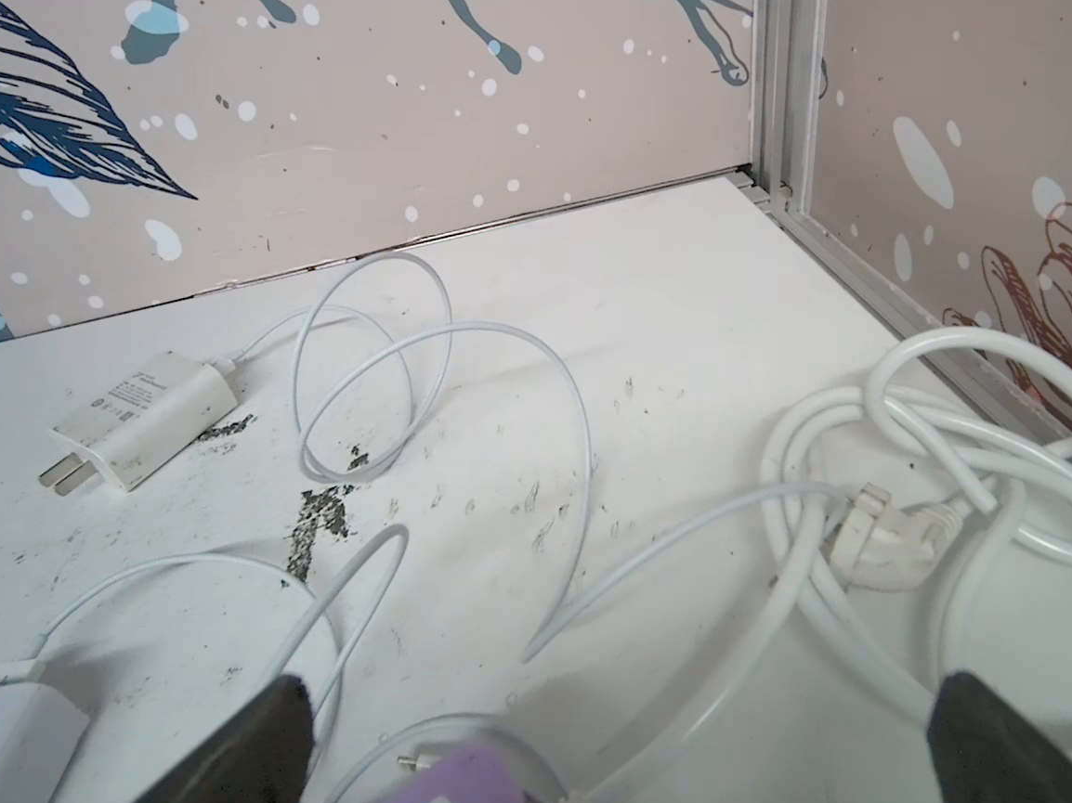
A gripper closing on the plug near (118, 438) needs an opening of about 4.3 centimeters.
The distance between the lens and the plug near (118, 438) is 27.6 centimeters.
